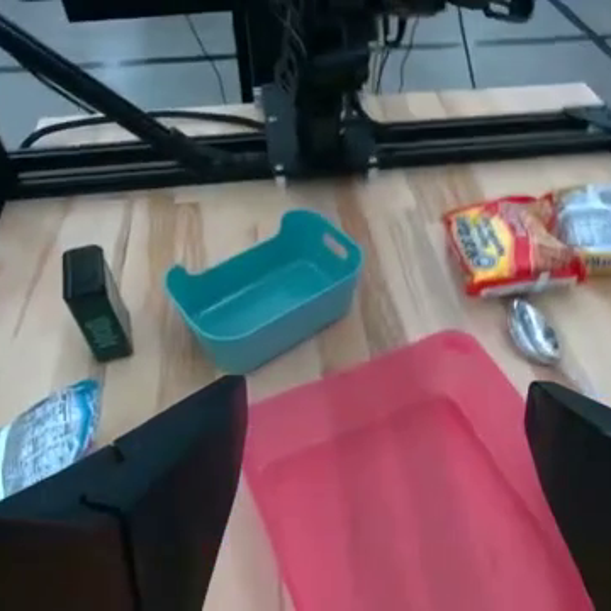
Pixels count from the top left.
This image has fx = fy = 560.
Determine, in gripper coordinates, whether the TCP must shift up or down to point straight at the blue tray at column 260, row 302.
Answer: Down
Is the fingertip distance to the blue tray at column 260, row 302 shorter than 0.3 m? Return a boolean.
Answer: False
